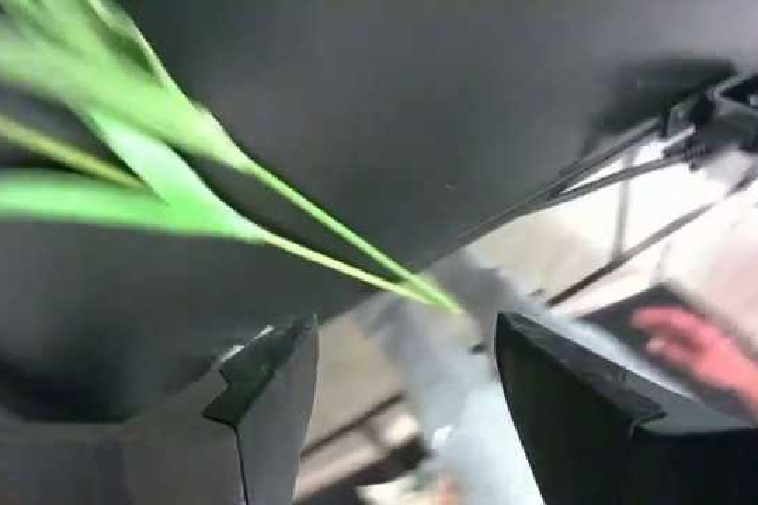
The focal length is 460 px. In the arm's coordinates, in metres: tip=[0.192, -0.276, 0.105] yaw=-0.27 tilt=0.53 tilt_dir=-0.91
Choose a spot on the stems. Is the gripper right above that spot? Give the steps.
Stems: pixel (129, 183)
Where the gripper would land: (273, 145)
Error right in the picture ≈ -0.059 m
Error up in the picture ≈ -0.003 m
Picture right, in the arm's axes = (cos(yaw), sin(yaw)) = (cos(-0.27), sin(-0.27)) = (0.964, -0.267)
Picture up, in the arm's axes = (-sin(yaw), cos(yaw)) = (0.267, 0.964)
Move = error right × picture right + error up × picture up = -0.059 × (0.964, -0.267) + (-0.003) × (0.267, 0.964) = (-0.058, 0.013) m
Target = tip + move = (0.192, -0.276) + (-0.058, 0.013) = (0.134, -0.263) m
Distance to move = √((-0.058)² + 0.013²) = 0.059 m
Lined up (within 0.02 m)? 0.059 ≥ 0.02, so no
